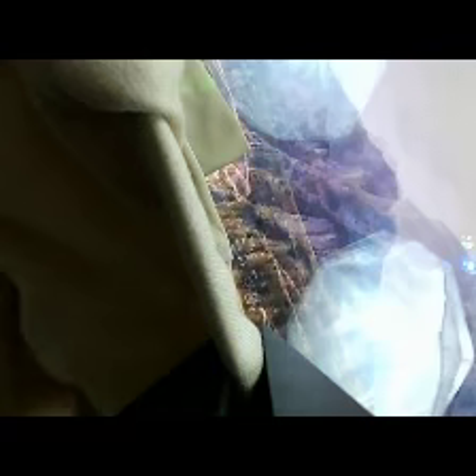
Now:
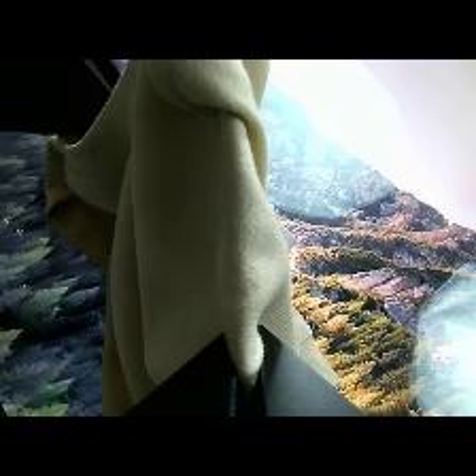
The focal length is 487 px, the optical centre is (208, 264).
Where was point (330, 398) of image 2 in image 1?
on the gripper
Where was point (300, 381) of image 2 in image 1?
on the gripper
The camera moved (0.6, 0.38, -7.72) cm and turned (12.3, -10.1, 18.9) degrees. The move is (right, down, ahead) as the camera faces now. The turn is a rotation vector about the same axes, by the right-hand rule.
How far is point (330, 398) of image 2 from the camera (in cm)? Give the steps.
Same point in image 1: it moves with the camera, so can't triangulate
Depth ≈ 11.0 cm
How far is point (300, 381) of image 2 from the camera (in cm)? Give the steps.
Same point in image 1: it moves with the camera, so can't triangulate
Depth ≈ 11.9 cm
